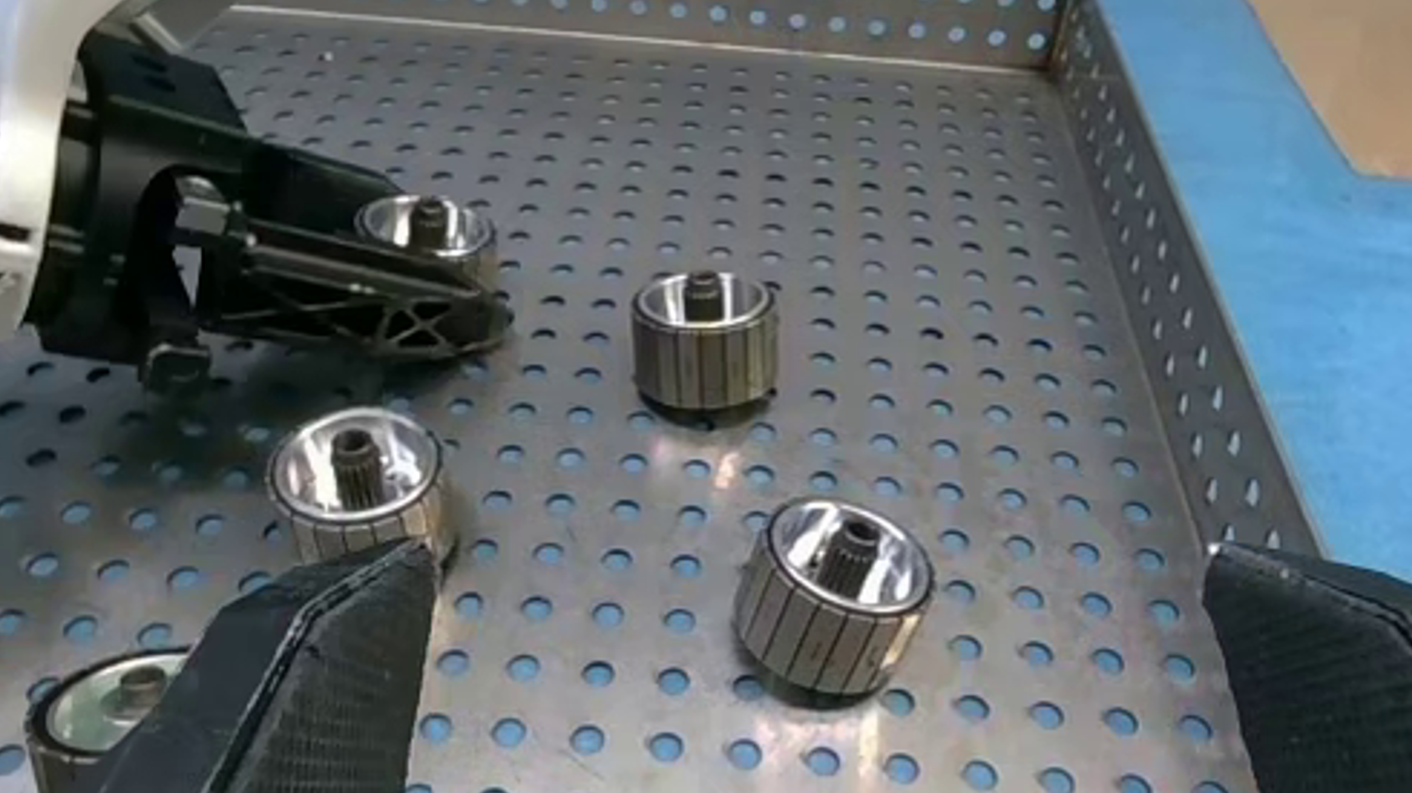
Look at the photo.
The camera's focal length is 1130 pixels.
1. What distance separates the metal roller at pixel <832, 601> from the camera in cm? Tell me briefly.
Measured from the camera, the metal roller at pixel <832, 601> is 20.8cm away.
2. Tell me how wide the metal roller at pixel <832, 601> is. Report lengths in cm. Tell me briefly.
From the image, the width of the metal roller at pixel <832, 601> is estimated at 3.4cm.
